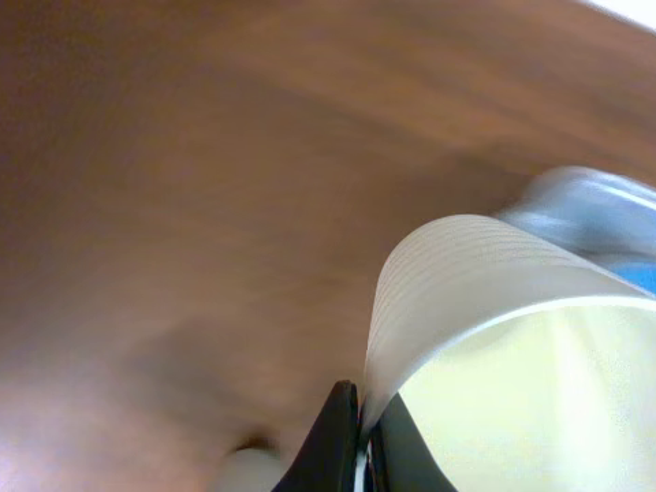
Prompt: Give me the depth of the spot at pixel (114, 84). Give it in cm. No need to be exact.
Response: 34cm

Prompt: Where along the depth axis is the spot at pixel (358, 319), counting from the camera in cm? No need to be exact.
Response: 34cm

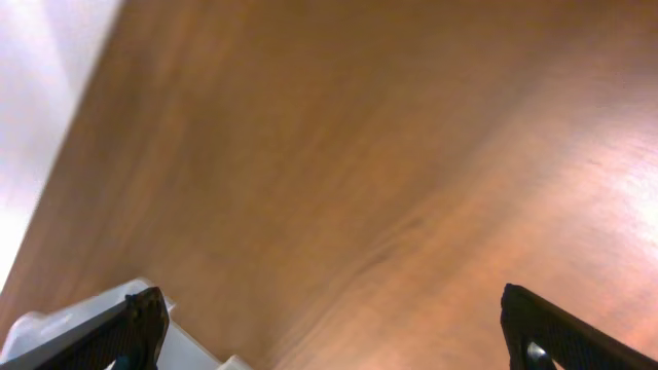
Prompt: Give me the depth of the spot at pixel (584, 108). Give it in cm. No need to be exact.
Response: 29cm

Prompt: Where along the depth axis is the spot at pixel (183, 236), counting from the camera in cm? No need to be exact.
Response: 42cm

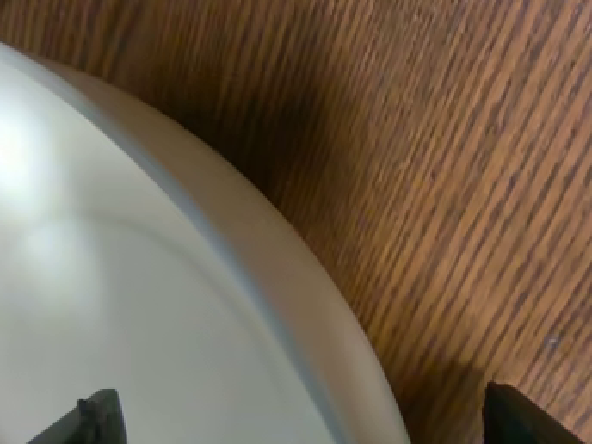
Prompt: Give me the depth of the round cream plate at (6, 303). Give it in cm. No need to be exact.
Response: 16cm

Prompt: Where along the depth axis is the spot at pixel (479, 160), counting from the camera in cm? No need to be exact.
Response: 10cm

